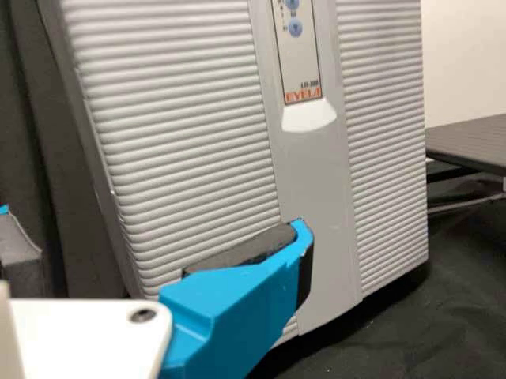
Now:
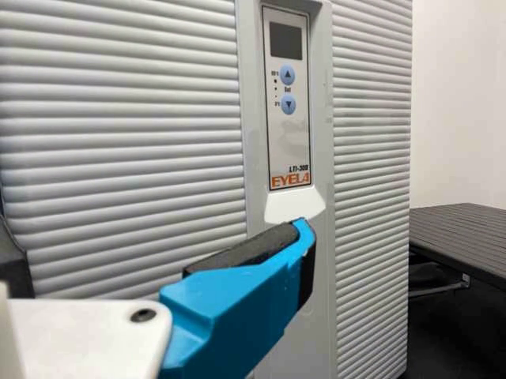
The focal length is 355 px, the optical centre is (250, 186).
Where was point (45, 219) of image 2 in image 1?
[119, 133]
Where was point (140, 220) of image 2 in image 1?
[184, 132]
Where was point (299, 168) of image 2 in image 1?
[310, 84]
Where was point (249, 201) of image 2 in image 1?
[268, 116]
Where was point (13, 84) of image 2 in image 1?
[84, 37]
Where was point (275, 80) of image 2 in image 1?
[281, 8]
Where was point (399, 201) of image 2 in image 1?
[412, 108]
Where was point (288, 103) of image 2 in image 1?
[295, 26]
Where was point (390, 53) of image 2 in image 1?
out of view
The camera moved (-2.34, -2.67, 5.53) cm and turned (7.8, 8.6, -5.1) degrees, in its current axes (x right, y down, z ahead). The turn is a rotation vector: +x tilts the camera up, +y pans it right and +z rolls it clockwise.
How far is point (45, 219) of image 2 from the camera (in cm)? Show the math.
Match in image 1: (119, 133)
Lens distortion: small
Without the rotation = (119, 133) rotated by (-7.8, -8.6, 5.1) degrees = (60, 165)
Disparity in y = 165 − 219 = -54 px
Pixels from centre = 165 − 186 = -21 px
Depth = (focal length × move down − pixels from centre × move ahead) / disparity = (355 × (-2.67) − (-21) × 5.53) / (-54) = (-947.85 − (-116.13)) / (-54) = -831.72 / (-54) = 15.4 cm
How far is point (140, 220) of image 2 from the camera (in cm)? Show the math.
Match in image 1: (184, 132)
Lens distortion: small
Without the rotation = (184, 132) rotated by (-7.8, -8.6, 5.1) degrees = (131, 171)
Disparity in y = 171 − 220 = -49 px
Pixels from centre = 171 − 186 = -15 px
Depth = (focal length × move down − pixels from centre × move ahead) / disparity = (355 × (-2.67) − (-15) × 5.53) / (-49) = (-947.85 − (-82.95)) / (-49) = -864.9 / (-49) = 17.7 cm
